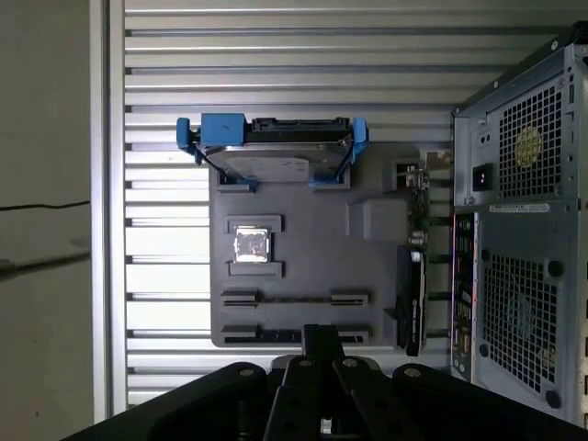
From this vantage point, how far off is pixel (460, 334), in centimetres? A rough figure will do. about 35 cm
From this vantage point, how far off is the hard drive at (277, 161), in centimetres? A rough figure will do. about 26 cm
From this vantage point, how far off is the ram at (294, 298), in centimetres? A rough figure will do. about 37 cm
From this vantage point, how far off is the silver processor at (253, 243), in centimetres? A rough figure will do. about 36 cm
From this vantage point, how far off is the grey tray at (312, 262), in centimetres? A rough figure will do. about 37 cm
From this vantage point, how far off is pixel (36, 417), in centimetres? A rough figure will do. about 121 cm
